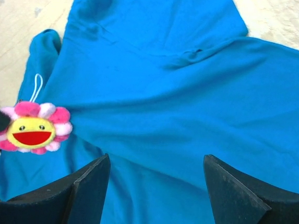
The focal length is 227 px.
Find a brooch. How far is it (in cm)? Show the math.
Location: (33, 130)
Endpoints: (7, 150), (54, 105)
Apparent span = √((54 - 7)² + (150 - 105)²) = 65 px
Actual span ≈ 6.1 cm
Depth = focal length · actual span / apparent span = 227 · 6.1 / 65 = 21.3 cm
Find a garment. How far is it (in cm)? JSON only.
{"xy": [195, 78], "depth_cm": 25.3}
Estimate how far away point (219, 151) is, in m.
0.24
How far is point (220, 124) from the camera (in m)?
0.24
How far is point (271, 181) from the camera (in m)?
0.21
